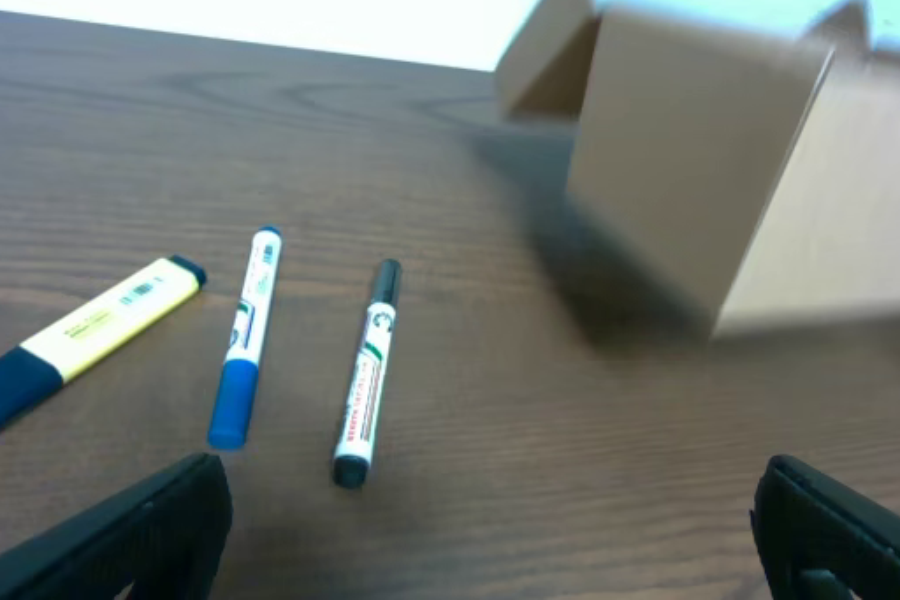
Say whether the black cap at [387, 282] is less than 540 mm from the pincer tips.
Options: No | Yes
Yes
Looking at this frame, how far are the fingertips from the blue marker at [250, 319]?
Options: 479 mm | 217 mm | 712 mm | 322 mm
217 mm
Fingertips: closer than 400 mm to the highlighter at [4, 389]?
Options: No | Yes
Yes
